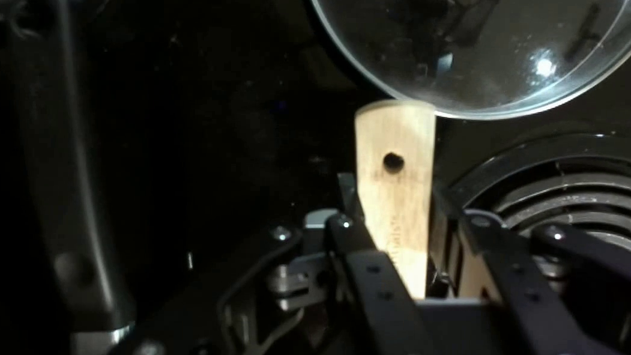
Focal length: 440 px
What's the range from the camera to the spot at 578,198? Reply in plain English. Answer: Along the camera's viewing axis, the spot at 578,198 is 0.269 m out.
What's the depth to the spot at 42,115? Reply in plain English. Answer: Looking through the camera, the spot at 42,115 is about 0.199 m away.
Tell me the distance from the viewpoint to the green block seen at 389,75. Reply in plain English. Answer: No green block in view, so I can't say.
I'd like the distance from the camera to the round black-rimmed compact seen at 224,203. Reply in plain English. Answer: This photo doesn't show any round black-rimmed compact.
